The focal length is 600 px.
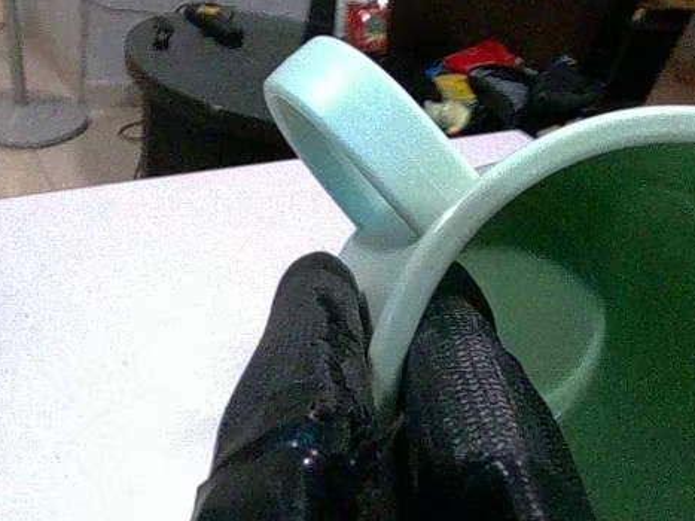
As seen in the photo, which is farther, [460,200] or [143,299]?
[143,299]

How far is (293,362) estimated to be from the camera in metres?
0.063

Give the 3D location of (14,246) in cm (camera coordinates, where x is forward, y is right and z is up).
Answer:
(31.5, -17.8, 0.8)

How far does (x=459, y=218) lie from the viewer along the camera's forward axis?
0.071 meters

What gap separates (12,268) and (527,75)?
42.25 inches

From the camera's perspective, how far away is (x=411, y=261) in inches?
2.85

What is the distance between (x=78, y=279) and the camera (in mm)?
308

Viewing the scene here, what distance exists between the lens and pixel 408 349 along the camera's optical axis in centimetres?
7.4

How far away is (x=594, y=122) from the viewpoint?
74mm

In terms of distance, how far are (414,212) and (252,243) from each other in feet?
0.980

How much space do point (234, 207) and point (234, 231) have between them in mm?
26

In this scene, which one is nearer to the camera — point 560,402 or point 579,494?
point 579,494

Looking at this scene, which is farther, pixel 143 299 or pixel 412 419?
pixel 143 299

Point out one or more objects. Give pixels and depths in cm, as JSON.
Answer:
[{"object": "pale green mug", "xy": [561, 282], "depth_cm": 13.7}]

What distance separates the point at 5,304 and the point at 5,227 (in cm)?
6.1

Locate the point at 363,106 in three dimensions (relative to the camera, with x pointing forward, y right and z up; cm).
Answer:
(7.7, 0.2, 2.0)

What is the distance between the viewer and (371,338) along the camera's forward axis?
0.248 feet

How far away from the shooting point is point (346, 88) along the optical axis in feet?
0.257
